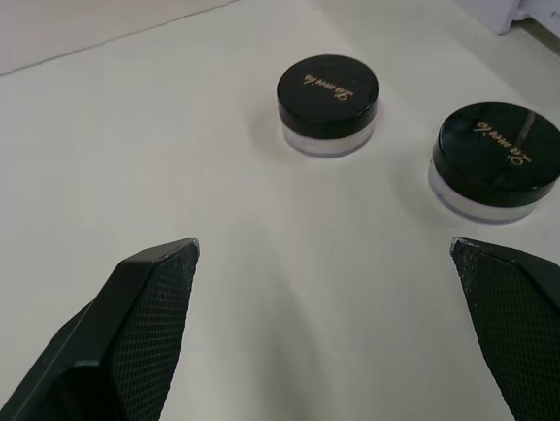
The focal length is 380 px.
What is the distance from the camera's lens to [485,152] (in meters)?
0.158

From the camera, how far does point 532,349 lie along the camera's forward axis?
0.068m

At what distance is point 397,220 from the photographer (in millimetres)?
175

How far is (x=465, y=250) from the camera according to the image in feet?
0.313

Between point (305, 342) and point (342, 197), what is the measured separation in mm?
71

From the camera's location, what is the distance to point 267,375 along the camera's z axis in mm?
146

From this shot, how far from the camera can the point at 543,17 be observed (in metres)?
0.211

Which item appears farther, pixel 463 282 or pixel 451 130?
pixel 451 130

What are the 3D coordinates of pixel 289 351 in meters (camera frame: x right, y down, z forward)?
(0.004, 0.055, 0.150)

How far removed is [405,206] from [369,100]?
0.176 ft

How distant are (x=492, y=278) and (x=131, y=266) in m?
0.076

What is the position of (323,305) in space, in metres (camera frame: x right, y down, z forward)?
(0.018, 0.039, 0.157)

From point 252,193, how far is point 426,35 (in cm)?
16.1

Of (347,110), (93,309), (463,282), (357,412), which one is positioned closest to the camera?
(93,309)

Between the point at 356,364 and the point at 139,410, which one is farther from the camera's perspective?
the point at 356,364

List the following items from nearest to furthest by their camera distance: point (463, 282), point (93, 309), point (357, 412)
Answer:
1. point (93, 309)
2. point (463, 282)
3. point (357, 412)

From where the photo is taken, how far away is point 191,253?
0.328 ft

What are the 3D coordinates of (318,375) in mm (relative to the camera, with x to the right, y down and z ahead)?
(15, 62, 143)

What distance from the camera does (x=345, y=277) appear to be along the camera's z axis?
16.2 cm

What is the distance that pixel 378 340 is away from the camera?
0.476 ft

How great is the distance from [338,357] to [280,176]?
0.310 ft

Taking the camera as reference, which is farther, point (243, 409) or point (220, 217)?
point (220, 217)
